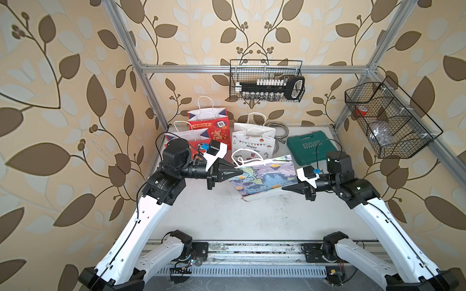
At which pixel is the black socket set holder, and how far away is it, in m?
(268, 89), 0.863 m
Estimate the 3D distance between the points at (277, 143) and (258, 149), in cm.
28.1
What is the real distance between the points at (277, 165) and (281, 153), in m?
0.619
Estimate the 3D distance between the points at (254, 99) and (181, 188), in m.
0.595
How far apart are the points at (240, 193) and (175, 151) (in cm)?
30.6
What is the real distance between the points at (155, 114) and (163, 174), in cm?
78.7
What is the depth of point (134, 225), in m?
0.409
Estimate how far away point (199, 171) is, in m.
0.507
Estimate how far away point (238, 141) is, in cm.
87.3
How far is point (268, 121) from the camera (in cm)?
123.8
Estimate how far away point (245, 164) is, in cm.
52.3
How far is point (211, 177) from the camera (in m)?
0.480
